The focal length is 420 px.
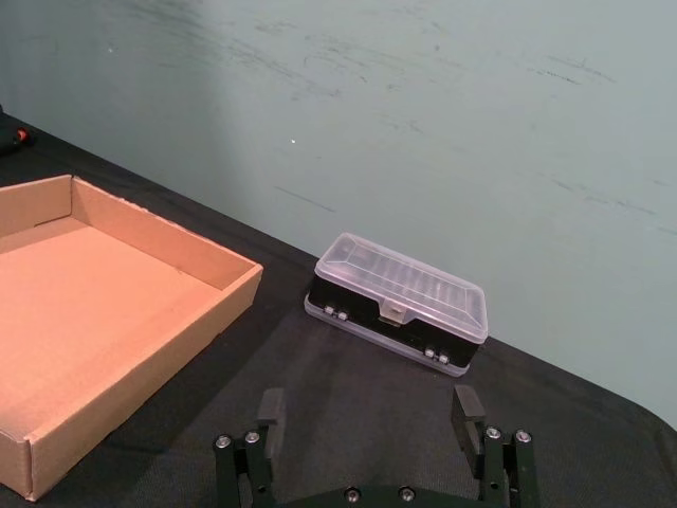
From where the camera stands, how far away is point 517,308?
0.678m

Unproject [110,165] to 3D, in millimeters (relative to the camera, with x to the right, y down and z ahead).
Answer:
(-273, -108, 497)

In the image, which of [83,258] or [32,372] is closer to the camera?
[32,372]

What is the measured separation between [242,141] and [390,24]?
0.314 m

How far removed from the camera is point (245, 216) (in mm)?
797

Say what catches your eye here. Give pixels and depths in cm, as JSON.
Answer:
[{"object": "box", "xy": [95, 307], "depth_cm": 29.3}]

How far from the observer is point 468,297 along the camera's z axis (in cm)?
39.0

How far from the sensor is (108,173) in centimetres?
47.9

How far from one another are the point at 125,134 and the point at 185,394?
0.736 metres

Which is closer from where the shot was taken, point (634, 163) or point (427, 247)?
point (634, 163)

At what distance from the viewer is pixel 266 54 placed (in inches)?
26.54

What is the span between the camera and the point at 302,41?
649mm

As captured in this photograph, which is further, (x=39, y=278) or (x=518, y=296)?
(x=518, y=296)

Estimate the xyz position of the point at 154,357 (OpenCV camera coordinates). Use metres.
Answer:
(-0.099, 0.056, 0.226)

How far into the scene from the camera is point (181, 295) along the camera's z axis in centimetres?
33.5

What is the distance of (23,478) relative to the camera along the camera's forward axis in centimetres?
17.5

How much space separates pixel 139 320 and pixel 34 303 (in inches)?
2.63

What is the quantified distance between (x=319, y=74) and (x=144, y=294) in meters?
0.477
